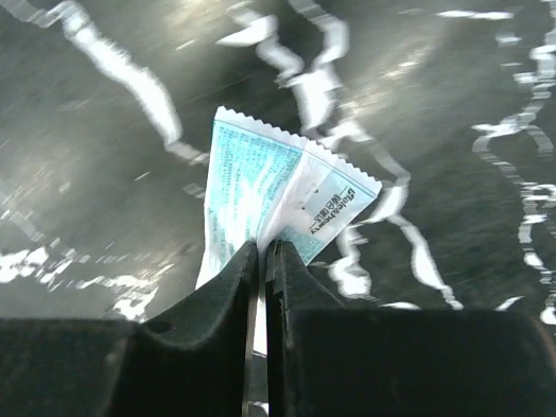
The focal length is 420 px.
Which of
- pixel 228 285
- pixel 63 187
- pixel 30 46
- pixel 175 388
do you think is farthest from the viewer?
pixel 63 187

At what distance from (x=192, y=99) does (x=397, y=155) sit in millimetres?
67

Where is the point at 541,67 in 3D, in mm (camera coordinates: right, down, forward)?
(77, -41, 118)

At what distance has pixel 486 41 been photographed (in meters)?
0.12

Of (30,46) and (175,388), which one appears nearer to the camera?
(175,388)

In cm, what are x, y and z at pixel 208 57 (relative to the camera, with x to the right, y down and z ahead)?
(-2.0, -4.4, 12.0)

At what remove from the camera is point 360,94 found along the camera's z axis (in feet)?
0.41

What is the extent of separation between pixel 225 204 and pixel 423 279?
0.265 ft

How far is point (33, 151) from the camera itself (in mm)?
137

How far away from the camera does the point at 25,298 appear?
0.17 metres

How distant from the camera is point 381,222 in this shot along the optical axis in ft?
0.48

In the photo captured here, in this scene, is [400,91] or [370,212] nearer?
[400,91]

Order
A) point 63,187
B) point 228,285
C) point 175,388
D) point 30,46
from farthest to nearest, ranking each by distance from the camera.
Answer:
point 63,187 → point 30,46 → point 228,285 → point 175,388

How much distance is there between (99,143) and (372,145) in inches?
3.46

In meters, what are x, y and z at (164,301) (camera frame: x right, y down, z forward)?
(-0.045, 0.037, 0.169)

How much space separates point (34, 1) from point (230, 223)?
87 mm

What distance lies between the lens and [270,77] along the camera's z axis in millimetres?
122

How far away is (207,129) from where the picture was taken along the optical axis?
13.1cm

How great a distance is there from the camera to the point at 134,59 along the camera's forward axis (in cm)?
12.1

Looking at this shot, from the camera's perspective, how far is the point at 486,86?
4.78 inches

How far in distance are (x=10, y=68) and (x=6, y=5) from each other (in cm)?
1.7
